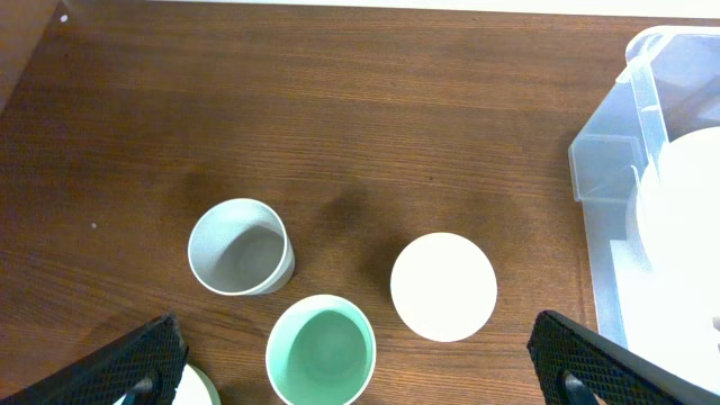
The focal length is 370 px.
- Which way would a fan aimed from the cream cup at [444, 286] at the grey cup at [239, 246] push the air, right or left as seen by the camera?
= left
- After rotating the picture a whole turn, is the green cup at [321, 349] on the left or right of the cream cup at [444, 286]?
= left
- In a per-half count of items, which half's total, left or right, does the grey cup at [239, 246] add to?
= left
